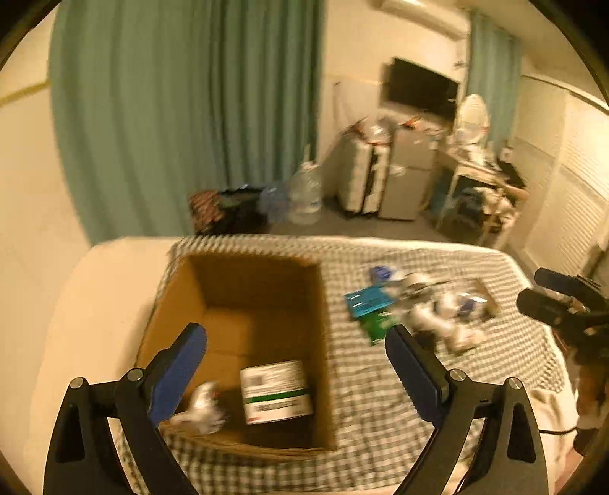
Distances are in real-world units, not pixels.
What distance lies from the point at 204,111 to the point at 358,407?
2.10m

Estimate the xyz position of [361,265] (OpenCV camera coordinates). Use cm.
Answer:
(14.1, 4.3, 56.4)

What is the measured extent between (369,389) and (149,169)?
124.9cm

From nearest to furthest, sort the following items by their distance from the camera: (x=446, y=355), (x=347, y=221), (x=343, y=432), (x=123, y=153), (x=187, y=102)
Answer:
(x=343, y=432), (x=446, y=355), (x=123, y=153), (x=187, y=102), (x=347, y=221)

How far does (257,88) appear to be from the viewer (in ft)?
5.45

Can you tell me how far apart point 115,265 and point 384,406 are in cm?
74.4

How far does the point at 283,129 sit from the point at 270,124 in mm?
125

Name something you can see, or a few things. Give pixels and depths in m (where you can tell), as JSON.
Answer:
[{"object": "dark television", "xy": [421, 89], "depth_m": 1.490}, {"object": "green curtain", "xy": [182, 114], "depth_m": 1.255}, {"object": "water jug", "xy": [305, 194]}, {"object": "checked bedcover", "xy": [381, 400], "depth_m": 0.320}, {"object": "grey-and-white checked cloth", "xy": [381, 381], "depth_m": 0.348}]

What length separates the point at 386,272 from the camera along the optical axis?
1.728ft

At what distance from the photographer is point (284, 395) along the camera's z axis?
243 millimetres

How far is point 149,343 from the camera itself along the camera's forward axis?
9.08 inches

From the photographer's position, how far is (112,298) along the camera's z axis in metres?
0.42

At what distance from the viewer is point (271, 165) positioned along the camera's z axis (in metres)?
2.12

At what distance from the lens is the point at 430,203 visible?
83.29 inches

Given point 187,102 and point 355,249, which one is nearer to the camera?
point 355,249

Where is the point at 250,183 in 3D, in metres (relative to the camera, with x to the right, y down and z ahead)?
(-0.522, -0.629, 2.196)

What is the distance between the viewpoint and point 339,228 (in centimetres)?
177.7

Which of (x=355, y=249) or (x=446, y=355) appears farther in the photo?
(x=355, y=249)
